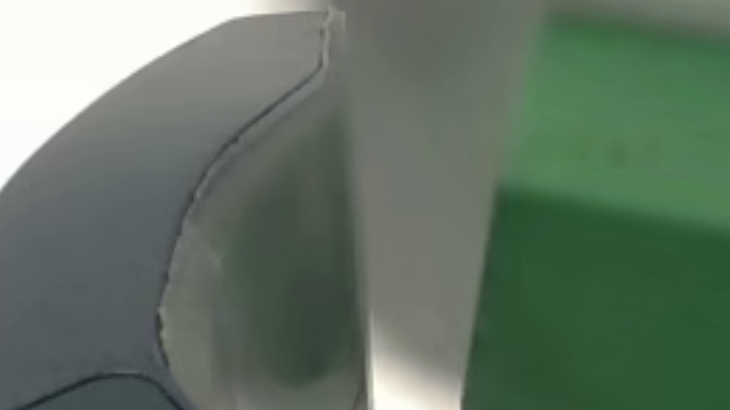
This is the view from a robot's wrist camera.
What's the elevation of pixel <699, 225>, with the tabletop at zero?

around 0.040 m

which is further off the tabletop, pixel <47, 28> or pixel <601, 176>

pixel <601, 176>

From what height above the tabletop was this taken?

around 0.134 m

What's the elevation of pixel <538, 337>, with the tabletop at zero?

around 0.044 m

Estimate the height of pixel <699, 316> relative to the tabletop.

around 0.042 m

